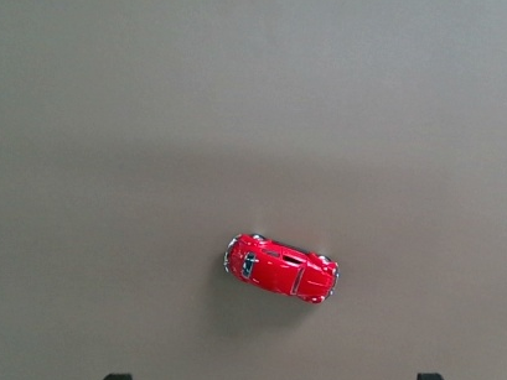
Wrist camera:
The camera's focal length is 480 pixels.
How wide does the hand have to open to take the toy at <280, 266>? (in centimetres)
about 4.5 cm
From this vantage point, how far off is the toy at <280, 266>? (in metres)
about 0.454 m
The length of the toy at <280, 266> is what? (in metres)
about 0.110 m
